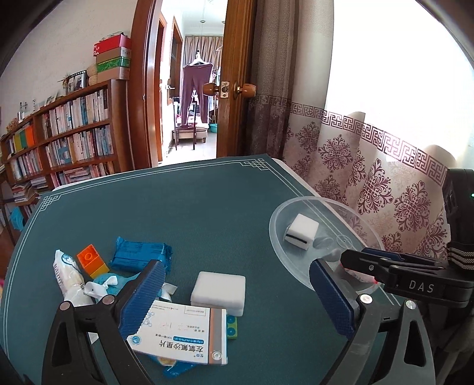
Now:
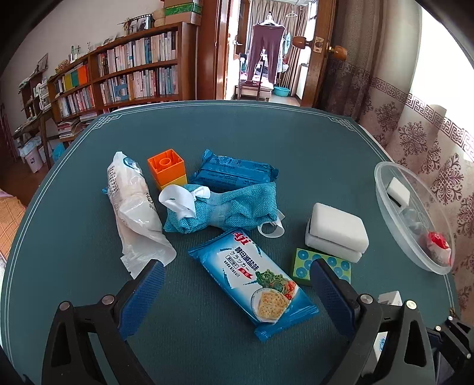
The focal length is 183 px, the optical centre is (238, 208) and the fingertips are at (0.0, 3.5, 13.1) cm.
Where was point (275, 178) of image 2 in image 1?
[170, 254]
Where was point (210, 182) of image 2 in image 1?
[121, 267]
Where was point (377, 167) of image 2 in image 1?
[274, 213]
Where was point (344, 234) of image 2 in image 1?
[218, 298]
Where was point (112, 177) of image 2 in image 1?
[57, 272]
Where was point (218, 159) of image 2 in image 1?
[126, 246]
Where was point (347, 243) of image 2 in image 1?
[223, 305]
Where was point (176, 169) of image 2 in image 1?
[96, 262]
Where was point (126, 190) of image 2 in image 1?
[67, 283]
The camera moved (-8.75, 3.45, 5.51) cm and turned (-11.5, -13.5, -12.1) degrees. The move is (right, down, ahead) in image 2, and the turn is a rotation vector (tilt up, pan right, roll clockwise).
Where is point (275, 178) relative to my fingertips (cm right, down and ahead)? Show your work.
In image 1: (170, 254)
Lens distortion: too large to triangulate
Depth by eye ≈ 21.8 cm
Right of the camera = (x - centre x) · depth / focal length = (275 - 238) · 21.8 / 183 = 4.4 cm
Down from the camera = (y - centre y) · depth / focal length = (178 - 208) · 21.8 / 183 = -3.6 cm
Offset = (right, down, depth) - fingertips = (4.4, -3.6, 21.8) - (0.0, 3.5, 13.1) = (4.4, -7.1, 8.7) cm
Between the fingers? no
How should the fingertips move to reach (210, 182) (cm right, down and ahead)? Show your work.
In image 1: (121, 267)
Lens distortion: too large to triangulate
Depth by eye ≈ 20.0 cm
Right of the camera = (x - centre x) · depth / focal length = (210 - 238) · 20.0 / 183 = -3.1 cm
Down from the camera = (y - centre y) · depth / focal length = (182 - 208) · 20.0 / 183 = -2.8 cm
Offset = (right, down, depth) - fingertips = (-3.1, -2.8, 20.0) - (0.0, 3.5, 13.1) = (-3.1, -6.3, 6.9) cm
Between the fingers? no
